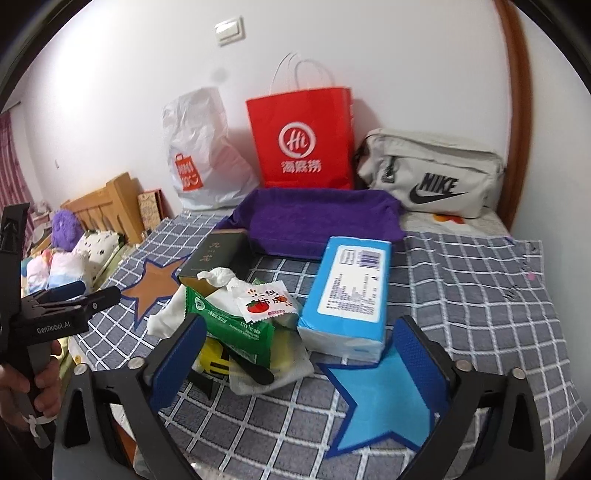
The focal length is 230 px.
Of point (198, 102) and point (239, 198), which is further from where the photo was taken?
point (239, 198)

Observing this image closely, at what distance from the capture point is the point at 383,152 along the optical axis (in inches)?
17.71

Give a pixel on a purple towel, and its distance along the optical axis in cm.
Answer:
(318, 218), 48.1 cm

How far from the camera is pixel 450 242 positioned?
14.72 inches

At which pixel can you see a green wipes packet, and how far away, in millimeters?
(228, 318), 222 millimeters

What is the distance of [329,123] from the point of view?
16.89 inches

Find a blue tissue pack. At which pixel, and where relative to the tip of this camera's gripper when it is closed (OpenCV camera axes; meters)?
(351, 292), offset (0.055, 0.009, 0.115)

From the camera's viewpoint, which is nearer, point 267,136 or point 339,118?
point 339,118

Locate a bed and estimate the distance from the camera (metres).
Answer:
[480,288], 0.269 metres

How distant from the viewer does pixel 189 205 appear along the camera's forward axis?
1.970 ft

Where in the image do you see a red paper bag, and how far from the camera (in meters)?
(301, 140), 0.471 meters

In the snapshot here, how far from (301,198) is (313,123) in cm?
18.2

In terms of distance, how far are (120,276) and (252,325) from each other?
40.1 cm

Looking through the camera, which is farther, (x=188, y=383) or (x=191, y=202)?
(x=191, y=202)

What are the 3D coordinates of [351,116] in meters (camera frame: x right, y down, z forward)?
(0.123, -0.323, 0.467)

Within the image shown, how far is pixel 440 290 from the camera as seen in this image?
275 mm

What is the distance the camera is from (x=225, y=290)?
0.270 meters

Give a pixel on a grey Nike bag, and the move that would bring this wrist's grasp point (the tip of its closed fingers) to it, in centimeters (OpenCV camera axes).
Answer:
(432, 174), offset (28.1, -20.2, 27.8)

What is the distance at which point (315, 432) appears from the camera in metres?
0.175

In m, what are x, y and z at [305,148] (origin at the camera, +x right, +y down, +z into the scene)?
(0.011, -0.234, 0.480)

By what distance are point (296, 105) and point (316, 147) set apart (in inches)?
4.28

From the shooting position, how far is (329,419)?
18.3 centimetres

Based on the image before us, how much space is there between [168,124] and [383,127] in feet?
1.787
